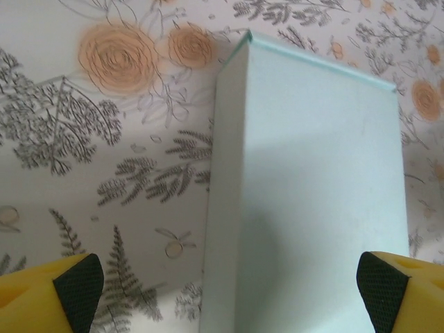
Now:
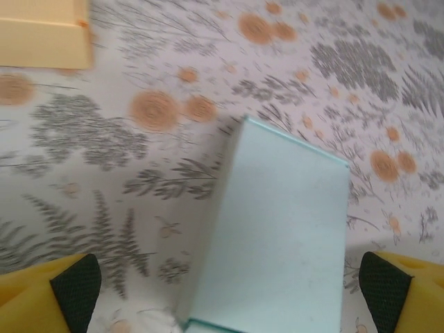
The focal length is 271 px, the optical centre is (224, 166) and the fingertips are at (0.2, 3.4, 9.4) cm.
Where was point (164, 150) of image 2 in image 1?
[148, 124]
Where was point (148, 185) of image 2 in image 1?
[134, 184]
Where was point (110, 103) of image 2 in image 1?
[42, 52]
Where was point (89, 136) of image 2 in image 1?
[16, 118]
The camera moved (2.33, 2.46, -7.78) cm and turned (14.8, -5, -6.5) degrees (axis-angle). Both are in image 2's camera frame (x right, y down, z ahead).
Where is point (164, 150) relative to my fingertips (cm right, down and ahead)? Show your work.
Match in image 1: (148, 124)
Lens distortion: small
Without the rotation = (148, 124) rotated by (-14.8, 5, 6.5) degrees = (175, 188)
Disparity in y = 188 - 150 = 38 px
Pixels from centre = 188 - 166 = 22 px
Depth = (focal length * move down - pixels from centre * move ahead) / disparity = (271 * 2.46 - 22 * (-7.78)) / 38 = (666.66 - (-171.16)) / 38 = 837.82 / 38 = 22.0 cm
Right of the camera = (x - centre x) * depth / focal length = (164 - 224) * 22.0 / 271 = -4.9 cm
Down from the camera = (y - centre y) * depth / focal length = (150 - 166) * 22.0 / 271 = -1.3 cm
From the fingertips = (right, down, depth) - fingertips = (-4.9, -1.3, 22.0) - (0.2, 3.4, 9.4) = (-5.1, -4.7, 12.6) cm
Is that point where the fingertips would close? no
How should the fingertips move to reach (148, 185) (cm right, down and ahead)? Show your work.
Match in image 1: (134, 184)
Lens distortion: small
Without the rotation = (134, 184) rotated by (-14.8, 5, 6.5) degrees = (151, 246)
Disparity in y = 246 - 185 = 61 px
Pixels from centre = 246 - 166 = 80 px
Depth = (focal length * move down - pixels from centre * move ahead) / disparity = (271 * 2.46 - 80 * (-7.78)) / 61 = (666.66 - (-622.4)) / 61 = 1289.06 / 61 = 21.1 cm
Right of the camera = (x - centre x) * depth / focal length = (148 - 224) * 21.1 / 271 = -5.9 cm
Down from the camera = (y - centre y) * depth / focal length = (185 - 166) * 21.1 / 271 = 1.5 cm
From the fingertips = (right, down, depth) - fingertips = (-5.9, 1.5, 21.1) - (0.2, 3.4, 9.4) = (-6.1, -1.9, 11.7) cm
Is that point where the fingertips would close? no
